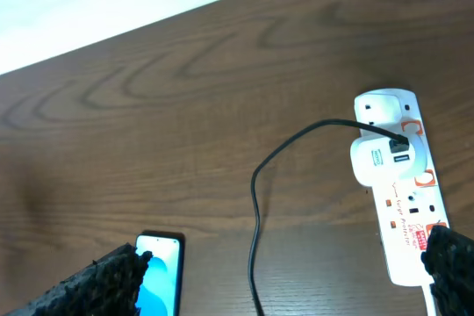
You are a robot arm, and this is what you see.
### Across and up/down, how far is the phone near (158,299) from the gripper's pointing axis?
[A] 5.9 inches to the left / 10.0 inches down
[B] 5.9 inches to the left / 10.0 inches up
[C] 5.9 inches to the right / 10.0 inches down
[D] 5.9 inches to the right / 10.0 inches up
[A]

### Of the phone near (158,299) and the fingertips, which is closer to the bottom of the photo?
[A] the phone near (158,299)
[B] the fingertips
[A]

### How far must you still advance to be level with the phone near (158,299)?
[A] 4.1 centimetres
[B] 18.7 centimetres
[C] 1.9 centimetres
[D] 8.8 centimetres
[B]

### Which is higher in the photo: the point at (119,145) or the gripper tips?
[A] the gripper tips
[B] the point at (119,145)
[B]

